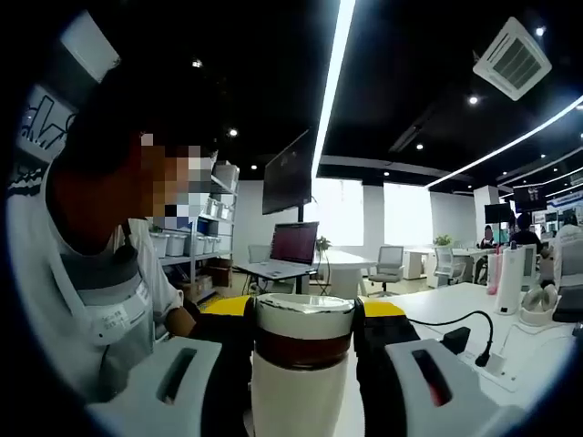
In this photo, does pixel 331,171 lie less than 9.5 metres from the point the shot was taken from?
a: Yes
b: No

a

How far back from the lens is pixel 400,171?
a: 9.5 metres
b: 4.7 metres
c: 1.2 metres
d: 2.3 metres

b

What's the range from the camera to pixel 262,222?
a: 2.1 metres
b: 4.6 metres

b

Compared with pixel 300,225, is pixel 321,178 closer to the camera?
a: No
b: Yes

a

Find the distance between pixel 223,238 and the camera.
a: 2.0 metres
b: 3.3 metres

b

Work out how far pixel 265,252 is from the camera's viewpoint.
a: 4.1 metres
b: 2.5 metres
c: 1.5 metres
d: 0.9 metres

b

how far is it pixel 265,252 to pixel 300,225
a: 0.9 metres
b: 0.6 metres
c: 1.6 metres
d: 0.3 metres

c

